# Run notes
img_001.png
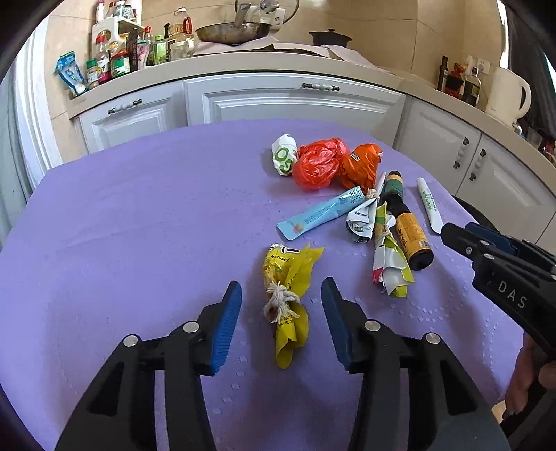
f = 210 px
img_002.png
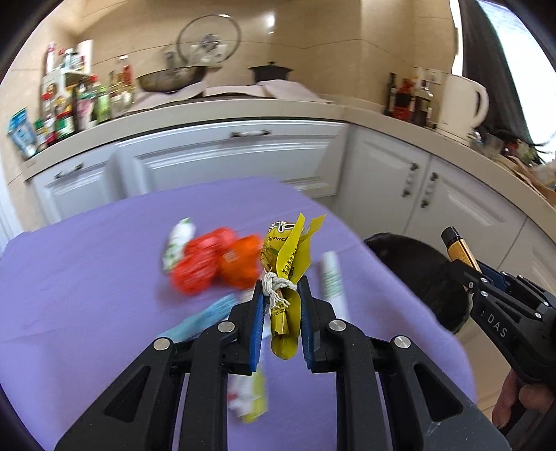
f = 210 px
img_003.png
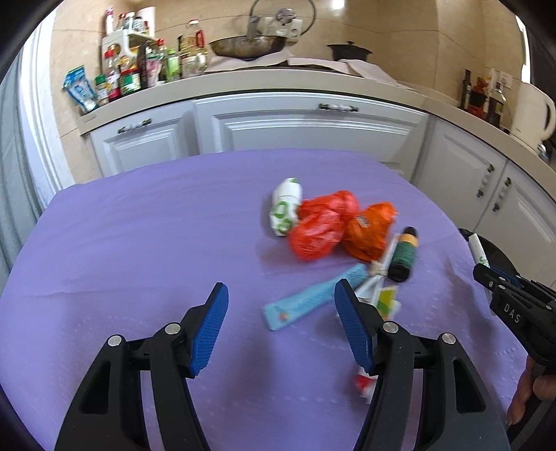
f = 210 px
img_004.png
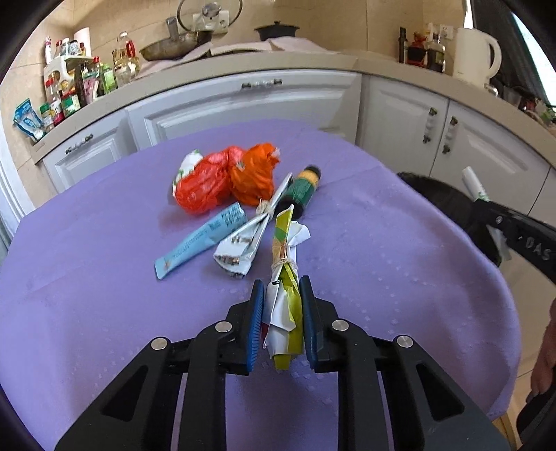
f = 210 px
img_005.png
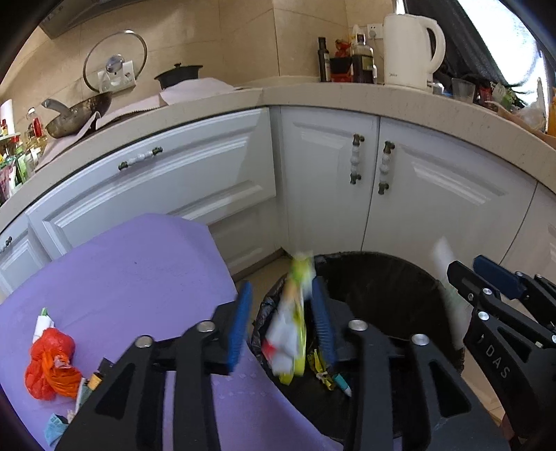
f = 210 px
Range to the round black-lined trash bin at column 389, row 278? approx. 29.7 cm
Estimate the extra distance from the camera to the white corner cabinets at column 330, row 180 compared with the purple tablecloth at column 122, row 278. approx. 35.2 cm
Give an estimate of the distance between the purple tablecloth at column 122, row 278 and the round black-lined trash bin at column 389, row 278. approx. 37.2 cm
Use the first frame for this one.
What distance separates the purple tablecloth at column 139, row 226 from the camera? approx. 17.3 cm
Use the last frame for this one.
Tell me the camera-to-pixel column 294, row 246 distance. approx. 87.6 cm
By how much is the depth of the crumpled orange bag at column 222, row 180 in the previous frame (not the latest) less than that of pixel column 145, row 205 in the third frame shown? 7.7 cm
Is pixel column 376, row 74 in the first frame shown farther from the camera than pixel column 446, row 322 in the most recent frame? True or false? true
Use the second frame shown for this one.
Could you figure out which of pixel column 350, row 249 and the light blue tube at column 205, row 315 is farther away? pixel column 350, row 249
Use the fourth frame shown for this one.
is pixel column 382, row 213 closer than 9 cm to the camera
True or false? false
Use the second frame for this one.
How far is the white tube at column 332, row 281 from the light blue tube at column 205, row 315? approx. 13.4 cm
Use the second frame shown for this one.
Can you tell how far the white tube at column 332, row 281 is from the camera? approx. 22.1 cm
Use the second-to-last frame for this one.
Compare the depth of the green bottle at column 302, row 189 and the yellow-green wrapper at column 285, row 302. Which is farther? the green bottle
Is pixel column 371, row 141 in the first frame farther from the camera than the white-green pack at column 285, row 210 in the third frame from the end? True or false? true
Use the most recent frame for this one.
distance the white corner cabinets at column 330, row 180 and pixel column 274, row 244 approx. 46.1 cm
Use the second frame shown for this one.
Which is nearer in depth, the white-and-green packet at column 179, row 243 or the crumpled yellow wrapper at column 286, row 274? the crumpled yellow wrapper
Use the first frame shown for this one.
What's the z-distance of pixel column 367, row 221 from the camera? approx. 16.4 cm
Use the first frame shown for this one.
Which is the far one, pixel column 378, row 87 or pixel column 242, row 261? pixel column 378, row 87
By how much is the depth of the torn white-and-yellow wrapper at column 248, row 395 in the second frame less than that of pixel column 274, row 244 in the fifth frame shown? 82.3 cm
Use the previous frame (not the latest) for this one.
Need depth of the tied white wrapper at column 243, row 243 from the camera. approx. 15.0 cm
